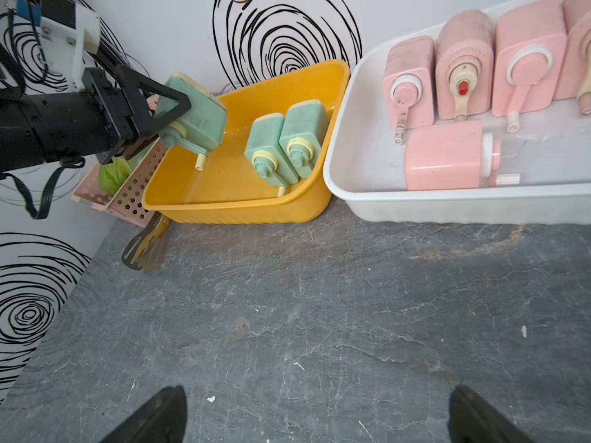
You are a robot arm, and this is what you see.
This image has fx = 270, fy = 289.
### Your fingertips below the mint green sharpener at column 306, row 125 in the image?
Yes.

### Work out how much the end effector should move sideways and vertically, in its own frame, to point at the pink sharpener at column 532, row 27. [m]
The in-plane displacement from the gripper axis to the pink sharpener at column 532, row 27 amounts to 0.203 meters to the right and 0.143 meters up.

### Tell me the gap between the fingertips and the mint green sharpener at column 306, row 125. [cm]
From the fingertips, the distance to the mint green sharpener at column 306, row 125 comes to 31.5 centimeters.

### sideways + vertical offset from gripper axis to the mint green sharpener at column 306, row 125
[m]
In the tool frame, pointing the fingers straight at the mint green sharpener at column 306, row 125 calls for a shift of 0.015 meters to the left and 0.058 meters up.

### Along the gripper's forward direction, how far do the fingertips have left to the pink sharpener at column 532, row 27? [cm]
Ignoring sideways offset, the pink sharpener at column 532, row 27 is ahead of the fingertips along the gripper's pointing direction by 25.5 centimeters.

